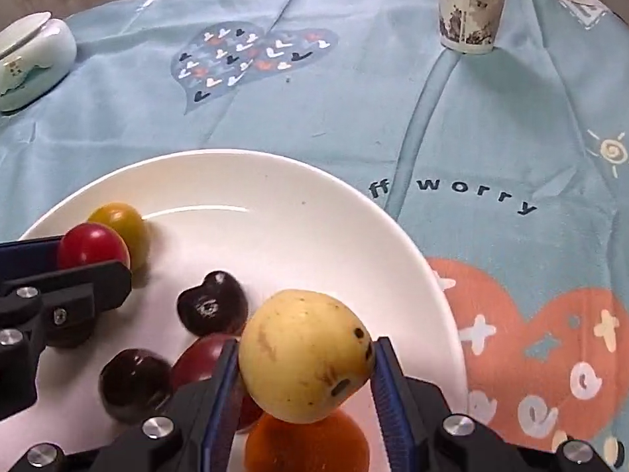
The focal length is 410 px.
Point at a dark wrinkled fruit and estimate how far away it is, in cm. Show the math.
Pixel: (210, 309)
Opposite edges: (186, 328), (242, 289)
Apparent size = √((242 − 186)² + (328 − 289)²) = 68 px
True size ≈ 3.1 cm
Distance = focal length × true size ÷ apparent size = 410 × 3.1 ÷ 68 = 18.7 cm
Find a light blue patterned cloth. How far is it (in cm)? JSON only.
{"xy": [626, 201], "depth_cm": 19.8}
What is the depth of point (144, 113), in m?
0.321
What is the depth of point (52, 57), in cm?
36.7
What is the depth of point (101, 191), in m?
0.218
